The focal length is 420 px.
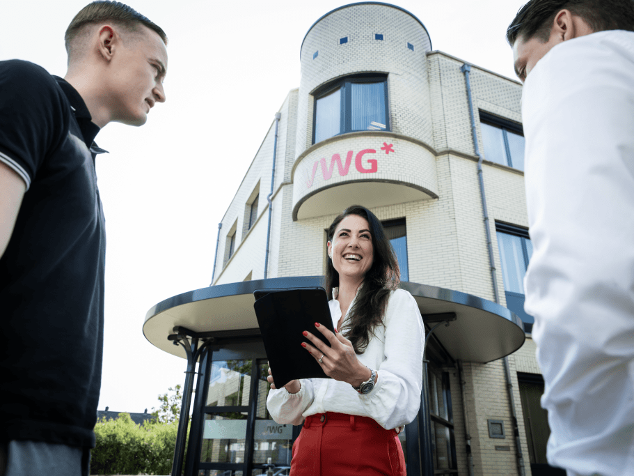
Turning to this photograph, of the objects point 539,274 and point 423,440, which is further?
point 423,440

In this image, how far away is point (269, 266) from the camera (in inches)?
432

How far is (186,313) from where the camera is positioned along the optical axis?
7275mm

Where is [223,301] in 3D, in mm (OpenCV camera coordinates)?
(-1487, 1004, 6717)

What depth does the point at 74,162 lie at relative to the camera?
3.47 ft

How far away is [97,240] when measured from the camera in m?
1.20

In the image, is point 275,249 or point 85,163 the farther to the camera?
point 275,249

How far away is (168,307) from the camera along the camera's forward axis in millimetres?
7078

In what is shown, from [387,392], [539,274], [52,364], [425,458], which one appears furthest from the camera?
[425,458]

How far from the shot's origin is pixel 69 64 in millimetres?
1385

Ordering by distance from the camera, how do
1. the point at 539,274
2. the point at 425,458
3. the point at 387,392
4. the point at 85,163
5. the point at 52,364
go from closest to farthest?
the point at 539,274 → the point at 52,364 → the point at 85,163 → the point at 387,392 → the point at 425,458

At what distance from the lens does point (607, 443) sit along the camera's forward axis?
71cm

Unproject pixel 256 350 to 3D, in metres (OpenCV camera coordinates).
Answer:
(-1.17, 2.18, 8.19)

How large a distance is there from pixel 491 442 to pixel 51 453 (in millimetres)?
9074

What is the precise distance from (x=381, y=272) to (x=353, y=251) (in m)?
0.20

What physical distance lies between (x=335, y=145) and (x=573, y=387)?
9486mm

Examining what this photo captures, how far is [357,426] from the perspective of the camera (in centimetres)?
175

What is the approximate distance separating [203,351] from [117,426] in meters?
16.4

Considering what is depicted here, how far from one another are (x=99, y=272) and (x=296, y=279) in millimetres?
5004

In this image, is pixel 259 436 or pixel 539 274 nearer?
pixel 539 274

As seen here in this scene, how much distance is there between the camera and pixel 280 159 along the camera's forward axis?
1272cm

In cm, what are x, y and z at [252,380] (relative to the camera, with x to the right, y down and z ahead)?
(-123, 272, 807)

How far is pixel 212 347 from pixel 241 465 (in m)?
2.25
